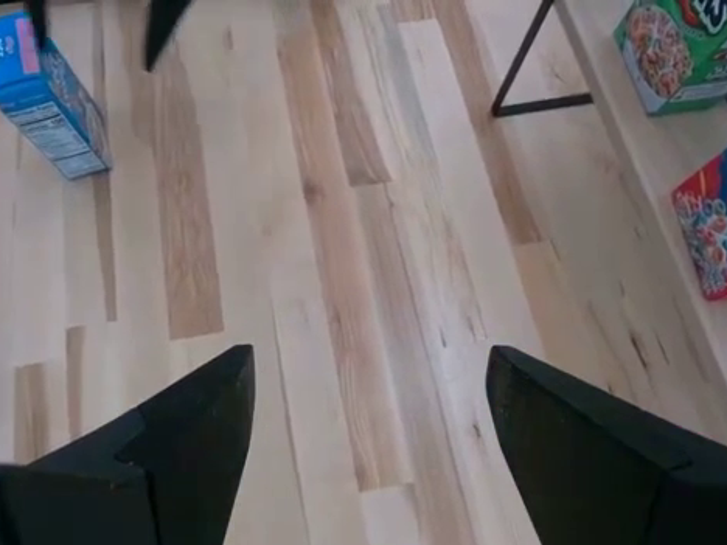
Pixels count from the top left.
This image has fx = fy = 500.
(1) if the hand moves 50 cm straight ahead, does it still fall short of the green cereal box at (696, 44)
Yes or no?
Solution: No.
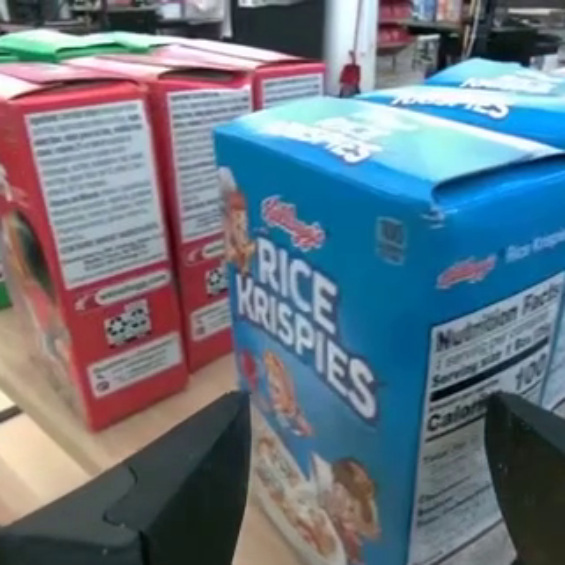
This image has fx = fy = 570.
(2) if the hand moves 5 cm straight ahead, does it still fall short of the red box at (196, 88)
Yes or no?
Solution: Yes.
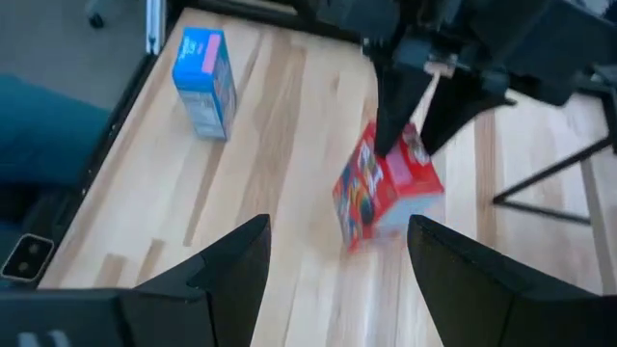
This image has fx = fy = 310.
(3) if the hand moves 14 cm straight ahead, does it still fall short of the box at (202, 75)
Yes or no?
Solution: Yes.
